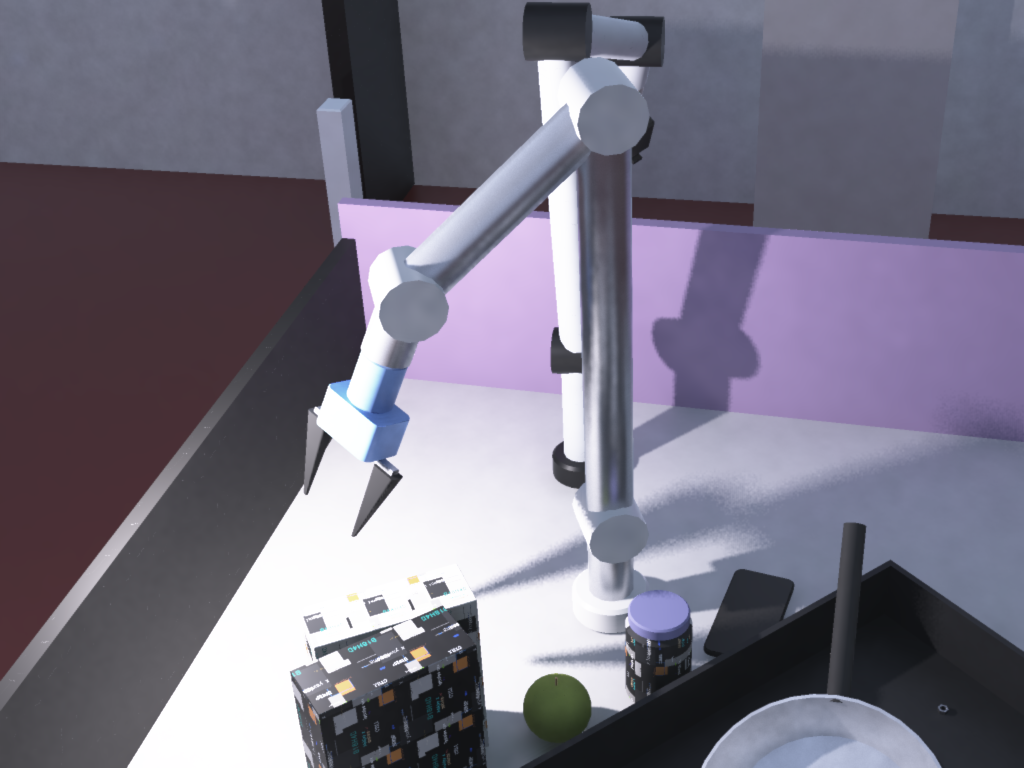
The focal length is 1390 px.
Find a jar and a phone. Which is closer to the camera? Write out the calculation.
Jar: pixel (656, 642), depth ≈ 142.6 cm
Phone: pixel (748, 609), depth ≈ 159.6 cm
Depths: 142.6 < 159.6
Answer: jar
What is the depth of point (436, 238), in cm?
131.2
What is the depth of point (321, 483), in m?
1.852
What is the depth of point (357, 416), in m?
1.377
